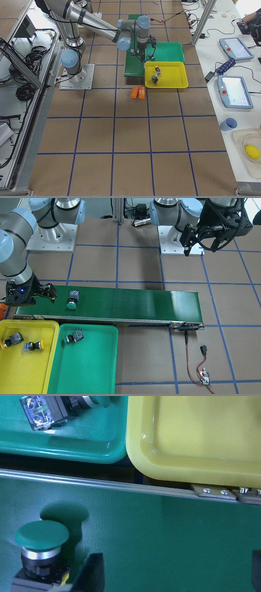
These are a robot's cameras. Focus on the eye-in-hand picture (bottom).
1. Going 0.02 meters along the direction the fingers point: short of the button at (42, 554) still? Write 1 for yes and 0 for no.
1
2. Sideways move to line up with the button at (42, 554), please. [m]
left 0.10
